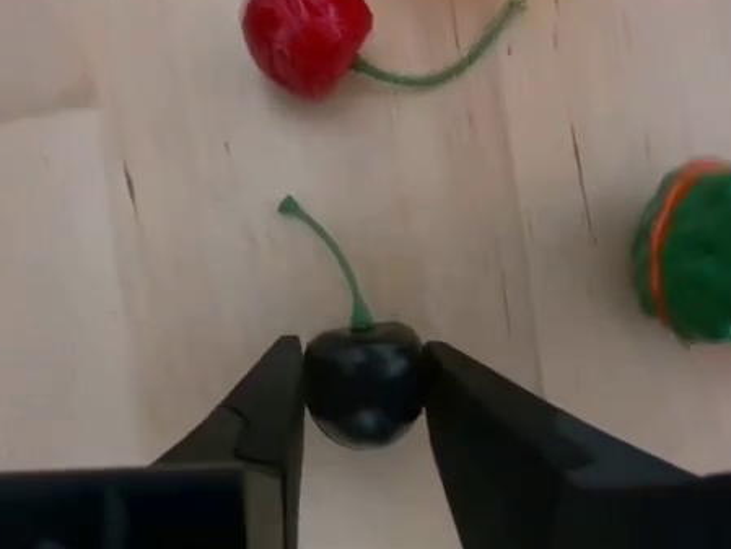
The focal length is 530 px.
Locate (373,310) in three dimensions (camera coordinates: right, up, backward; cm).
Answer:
(0.2, -0.8, -12.2)

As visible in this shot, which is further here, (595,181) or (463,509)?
(595,181)

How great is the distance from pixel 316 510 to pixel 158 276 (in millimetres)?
66

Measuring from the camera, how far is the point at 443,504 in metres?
0.124

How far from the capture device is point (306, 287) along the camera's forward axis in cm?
12.2

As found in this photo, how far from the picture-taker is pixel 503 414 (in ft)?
0.249

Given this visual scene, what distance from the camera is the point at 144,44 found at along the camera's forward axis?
0.392 ft

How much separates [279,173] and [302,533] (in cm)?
8.4

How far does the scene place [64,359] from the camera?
0.393 feet

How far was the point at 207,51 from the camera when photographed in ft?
0.394

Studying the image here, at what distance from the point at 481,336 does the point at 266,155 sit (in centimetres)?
6.4

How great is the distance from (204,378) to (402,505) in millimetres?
55

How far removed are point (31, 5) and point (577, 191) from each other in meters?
0.135

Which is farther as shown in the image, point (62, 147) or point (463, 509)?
point (62, 147)

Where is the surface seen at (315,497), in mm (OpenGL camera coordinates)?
(-12, -52, -123)

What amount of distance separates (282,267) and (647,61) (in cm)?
9.4

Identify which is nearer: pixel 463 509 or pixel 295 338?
pixel 463 509

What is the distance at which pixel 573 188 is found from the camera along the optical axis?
4.88 inches

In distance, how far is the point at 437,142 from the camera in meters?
0.122

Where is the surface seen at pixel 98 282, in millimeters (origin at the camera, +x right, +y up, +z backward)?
(-64, -2, -120)

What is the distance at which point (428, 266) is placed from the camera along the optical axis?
0.403ft
